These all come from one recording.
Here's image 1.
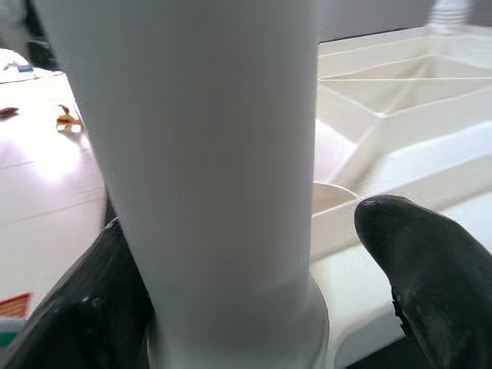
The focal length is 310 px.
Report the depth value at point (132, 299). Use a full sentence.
The estimated depth of point (132, 299) from the camera is 6.2 centimetres.
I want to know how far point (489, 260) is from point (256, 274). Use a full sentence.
The real-world distance between point (489, 260) and point (256, 274) is approximately 4.7 centimetres.
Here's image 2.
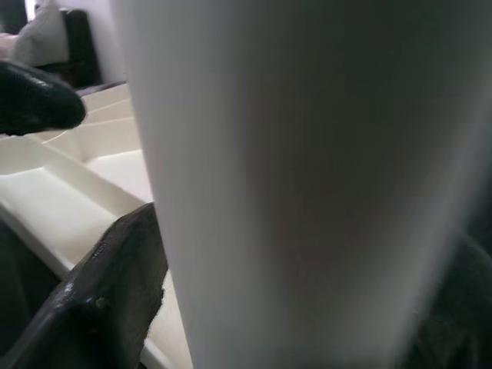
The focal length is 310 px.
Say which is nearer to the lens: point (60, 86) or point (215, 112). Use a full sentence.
Checking point (60, 86) against point (215, 112), the one with less depth is point (215, 112).
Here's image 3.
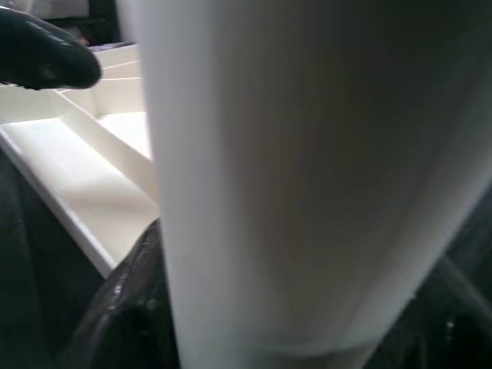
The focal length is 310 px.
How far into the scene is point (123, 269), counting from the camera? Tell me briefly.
Along the camera's viewing axis, point (123, 269) is 6.4 centimetres out.
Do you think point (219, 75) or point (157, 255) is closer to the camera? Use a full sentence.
Weighing point (219, 75) against point (157, 255) for camera distance, the nearer is point (219, 75).
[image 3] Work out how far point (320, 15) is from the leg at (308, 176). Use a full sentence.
The direct distance between point (320, 15) and the leg at (308, 176) works out to 2.3 centimetres.
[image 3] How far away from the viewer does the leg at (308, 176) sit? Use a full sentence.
From the lens, the leg at (308, 176) is about 5.1 centimetres away.
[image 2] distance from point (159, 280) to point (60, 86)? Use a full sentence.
Taking depth into account, point (159, 280) and point (60, 86) are 8.8 centimetres apart.
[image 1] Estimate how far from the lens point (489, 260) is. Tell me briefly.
From the lens, point (489, 260) is about 6.2 centimetres away.
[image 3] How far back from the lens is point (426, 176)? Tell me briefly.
Point (426, 176) appears at a camera distance of 5.2 centimetres.
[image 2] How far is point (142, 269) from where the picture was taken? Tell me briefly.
The z-distance from the camera to point (142, 269) is 6.7 centimetres.
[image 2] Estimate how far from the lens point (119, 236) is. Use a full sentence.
From the look of it, point (119, 236) is 6.8 centimetres from the camera.
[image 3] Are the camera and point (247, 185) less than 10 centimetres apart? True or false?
True
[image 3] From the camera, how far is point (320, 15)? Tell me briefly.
The distance from the camera to point (320, 15) is 4.0 centimetres.
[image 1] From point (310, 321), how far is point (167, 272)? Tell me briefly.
Point (310, 321) and point (167, 272) are 4.0 centimetres apart.
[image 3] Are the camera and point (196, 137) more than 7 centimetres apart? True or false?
False
